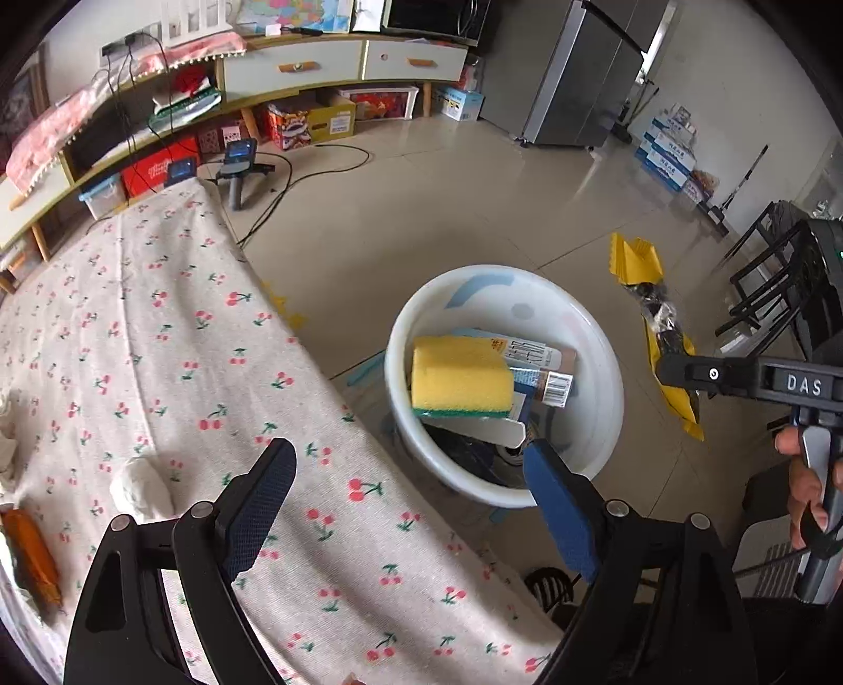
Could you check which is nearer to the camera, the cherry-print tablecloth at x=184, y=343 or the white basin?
the cherry-print tablecloth
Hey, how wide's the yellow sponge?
6.8 cm
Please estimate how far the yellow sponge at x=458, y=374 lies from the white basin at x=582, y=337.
13.4 cm
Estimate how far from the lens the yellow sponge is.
20.5 cm
